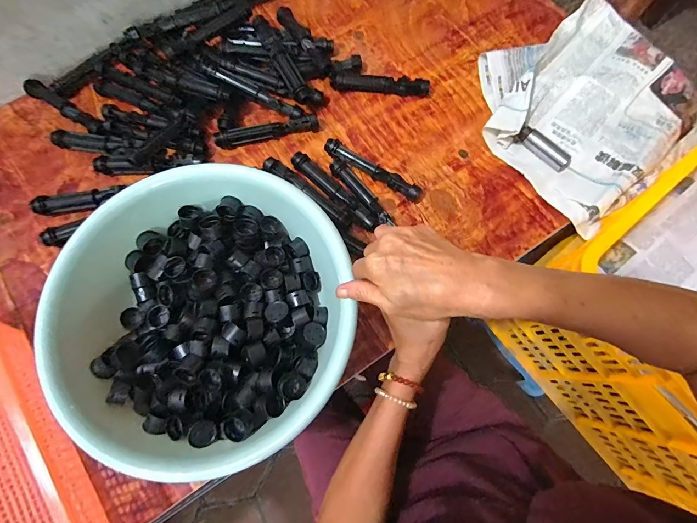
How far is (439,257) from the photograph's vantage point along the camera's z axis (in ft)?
0.89

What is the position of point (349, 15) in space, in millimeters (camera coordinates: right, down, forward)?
(2, -409, 580)

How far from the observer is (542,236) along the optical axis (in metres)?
0.48

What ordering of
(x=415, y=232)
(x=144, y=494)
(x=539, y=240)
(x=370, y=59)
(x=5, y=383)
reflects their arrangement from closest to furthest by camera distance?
(x=415, y=232) < (x=5, y=383) < (x=144, y=494) < (x=539, y=240) < (x=370, y=59)

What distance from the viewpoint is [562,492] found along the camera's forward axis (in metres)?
0.26

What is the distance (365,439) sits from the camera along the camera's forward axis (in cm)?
34.8

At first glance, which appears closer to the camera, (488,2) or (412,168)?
(412,168)

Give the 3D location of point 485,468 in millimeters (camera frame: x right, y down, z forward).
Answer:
(159, 240, 405)

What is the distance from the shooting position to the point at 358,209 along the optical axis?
1.492ft

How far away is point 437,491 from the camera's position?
0.38 m

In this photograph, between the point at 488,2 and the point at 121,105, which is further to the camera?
the point at 488,2

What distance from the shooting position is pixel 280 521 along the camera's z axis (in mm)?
943

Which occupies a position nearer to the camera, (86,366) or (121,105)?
(86,366)

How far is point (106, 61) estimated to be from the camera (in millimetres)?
528

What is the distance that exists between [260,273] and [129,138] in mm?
287

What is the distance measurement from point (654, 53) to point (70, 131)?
83.0 centimetres

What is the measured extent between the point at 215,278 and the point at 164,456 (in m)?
0.17

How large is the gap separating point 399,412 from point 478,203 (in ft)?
0.97

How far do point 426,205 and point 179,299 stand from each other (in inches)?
13.03

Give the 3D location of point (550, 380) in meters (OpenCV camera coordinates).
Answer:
(0.353, 0.208, 0.608)

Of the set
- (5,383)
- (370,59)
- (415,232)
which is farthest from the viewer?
(370,59)

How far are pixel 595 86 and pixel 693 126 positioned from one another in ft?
0.53

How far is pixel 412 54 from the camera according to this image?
21.94 inches
